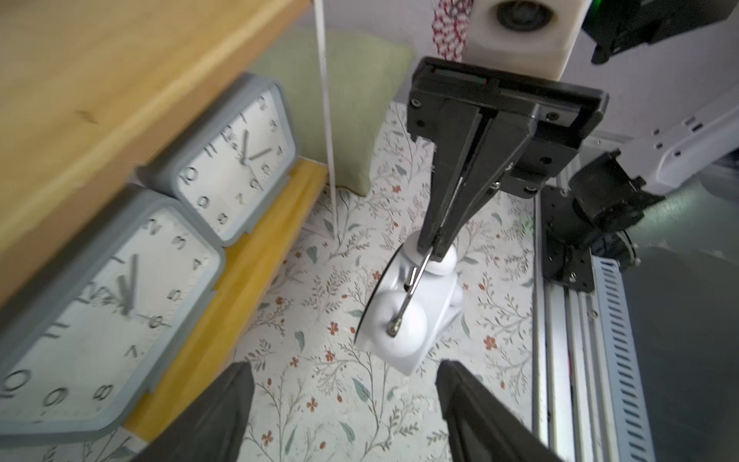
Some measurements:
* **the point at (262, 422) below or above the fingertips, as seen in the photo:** below
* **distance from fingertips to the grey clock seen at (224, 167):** 7.2 in
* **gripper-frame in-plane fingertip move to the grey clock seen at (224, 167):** 4.1 in left and 1.3 in up
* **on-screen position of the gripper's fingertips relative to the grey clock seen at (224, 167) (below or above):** below
